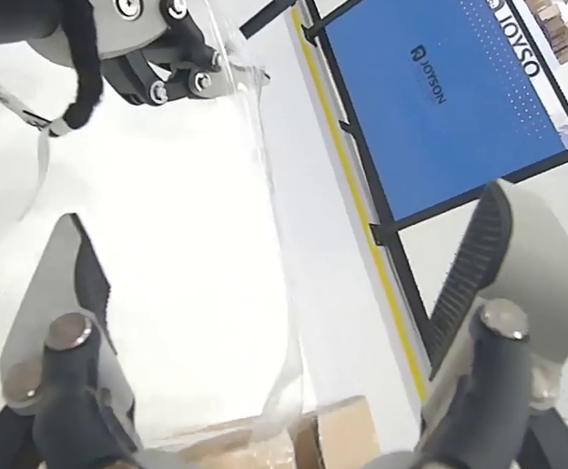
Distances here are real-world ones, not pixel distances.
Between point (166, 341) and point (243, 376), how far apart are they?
0.334ft

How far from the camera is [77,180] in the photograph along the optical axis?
399mm

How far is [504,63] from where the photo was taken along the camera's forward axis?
7.016ft

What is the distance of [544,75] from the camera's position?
80.38 inches

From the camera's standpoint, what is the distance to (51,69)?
41.5 cm

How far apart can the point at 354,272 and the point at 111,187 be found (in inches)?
70.49

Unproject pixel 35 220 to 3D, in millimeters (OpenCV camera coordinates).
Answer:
(-201, -8, 357)

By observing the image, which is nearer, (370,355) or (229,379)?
(229,379)

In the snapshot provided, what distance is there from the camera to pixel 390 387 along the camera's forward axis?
202.3 cm

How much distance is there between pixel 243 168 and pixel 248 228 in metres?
0.090

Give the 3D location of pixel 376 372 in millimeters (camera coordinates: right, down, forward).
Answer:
(374, 602, 1972)

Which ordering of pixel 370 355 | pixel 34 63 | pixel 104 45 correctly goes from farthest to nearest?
pixel 370 355 → pixel 34 63 → pixel 104 45

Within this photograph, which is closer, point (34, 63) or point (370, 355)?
point (34, 63)

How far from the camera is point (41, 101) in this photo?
39.6 cm

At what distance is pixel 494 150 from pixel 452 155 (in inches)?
8.17

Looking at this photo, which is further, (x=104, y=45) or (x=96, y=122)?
(x=96, y=122)

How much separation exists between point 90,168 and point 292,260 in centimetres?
138.6

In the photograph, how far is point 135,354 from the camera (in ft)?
1.285

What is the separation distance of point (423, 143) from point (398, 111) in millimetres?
246

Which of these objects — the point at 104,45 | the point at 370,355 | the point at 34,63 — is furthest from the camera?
the point at 370,355

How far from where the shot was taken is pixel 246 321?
51.2 cm

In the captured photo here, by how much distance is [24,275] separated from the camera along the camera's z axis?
33.9 cm

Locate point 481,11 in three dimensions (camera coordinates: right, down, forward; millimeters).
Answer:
(1042, -1161, 2207)
